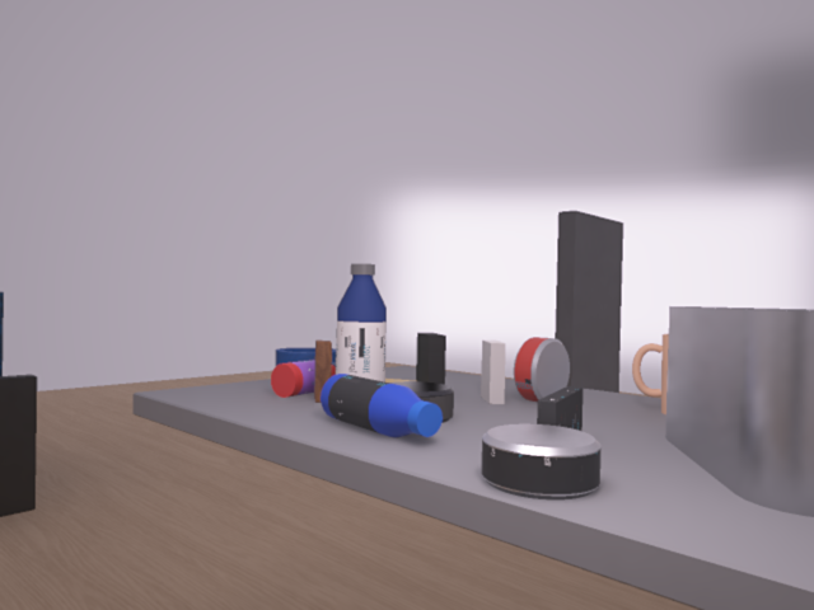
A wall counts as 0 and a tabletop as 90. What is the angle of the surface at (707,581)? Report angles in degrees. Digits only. 0
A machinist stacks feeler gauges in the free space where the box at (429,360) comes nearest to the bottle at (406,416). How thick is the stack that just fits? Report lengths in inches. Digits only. 5
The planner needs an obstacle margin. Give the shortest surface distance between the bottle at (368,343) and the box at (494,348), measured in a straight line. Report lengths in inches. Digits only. 5
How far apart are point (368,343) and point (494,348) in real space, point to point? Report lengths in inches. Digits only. 7
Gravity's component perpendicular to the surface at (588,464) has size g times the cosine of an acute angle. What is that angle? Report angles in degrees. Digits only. 90
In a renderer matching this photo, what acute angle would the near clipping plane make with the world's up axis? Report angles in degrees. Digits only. 1
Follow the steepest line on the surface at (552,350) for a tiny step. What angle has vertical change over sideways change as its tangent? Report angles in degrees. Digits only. 89
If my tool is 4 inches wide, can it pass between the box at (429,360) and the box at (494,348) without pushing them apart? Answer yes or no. no
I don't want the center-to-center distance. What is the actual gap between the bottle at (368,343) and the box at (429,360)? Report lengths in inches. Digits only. 2
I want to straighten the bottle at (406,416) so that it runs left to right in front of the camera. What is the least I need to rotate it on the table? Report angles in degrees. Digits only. 52
